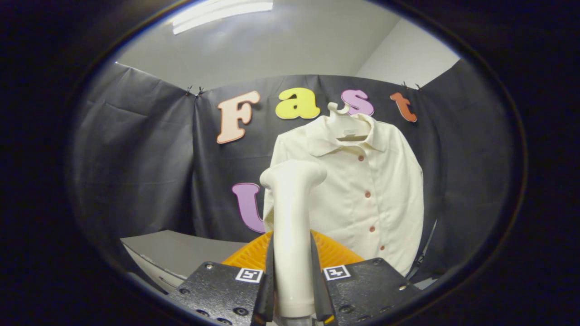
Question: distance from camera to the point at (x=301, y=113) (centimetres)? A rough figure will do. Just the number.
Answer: 70

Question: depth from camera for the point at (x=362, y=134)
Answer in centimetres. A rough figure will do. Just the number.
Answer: 35

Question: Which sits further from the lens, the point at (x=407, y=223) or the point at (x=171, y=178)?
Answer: point at (x=171, y=178)

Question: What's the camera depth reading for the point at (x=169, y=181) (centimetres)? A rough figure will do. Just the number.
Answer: 50

